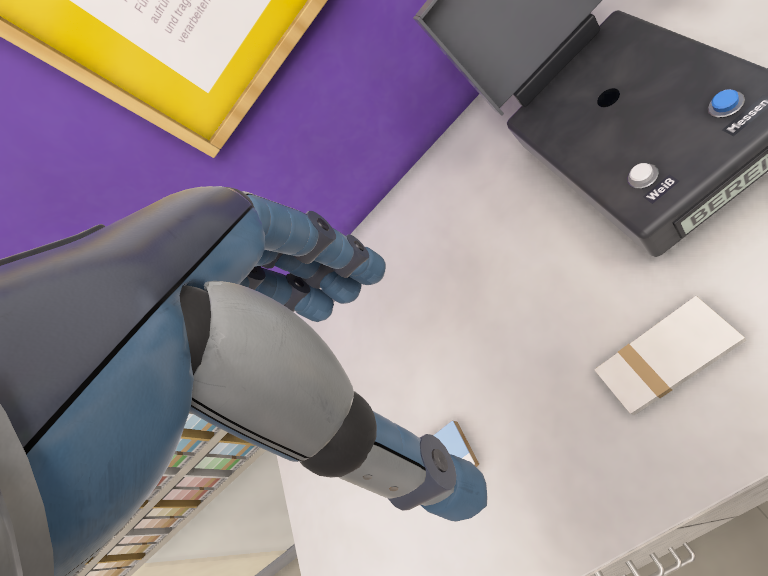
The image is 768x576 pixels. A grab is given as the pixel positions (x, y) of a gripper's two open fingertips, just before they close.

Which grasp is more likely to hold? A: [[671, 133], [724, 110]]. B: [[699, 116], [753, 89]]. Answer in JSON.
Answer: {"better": "B", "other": "finger_hits_object"}

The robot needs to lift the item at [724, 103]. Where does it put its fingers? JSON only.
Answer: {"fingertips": [[700, 119], [754, 89]]}

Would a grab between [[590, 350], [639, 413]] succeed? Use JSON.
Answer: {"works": false, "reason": "off_balance"}

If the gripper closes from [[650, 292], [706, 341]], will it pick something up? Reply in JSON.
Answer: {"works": false, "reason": "finger_hits_object"}

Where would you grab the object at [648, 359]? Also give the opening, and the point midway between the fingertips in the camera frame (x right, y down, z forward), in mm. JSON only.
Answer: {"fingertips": [[637, 328], [697, 389]], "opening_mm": 78, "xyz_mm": [278, 68, 442]}

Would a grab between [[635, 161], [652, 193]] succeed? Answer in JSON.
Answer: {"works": true}

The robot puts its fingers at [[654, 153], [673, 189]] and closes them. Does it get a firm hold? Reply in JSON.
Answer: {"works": false, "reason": "slips"}

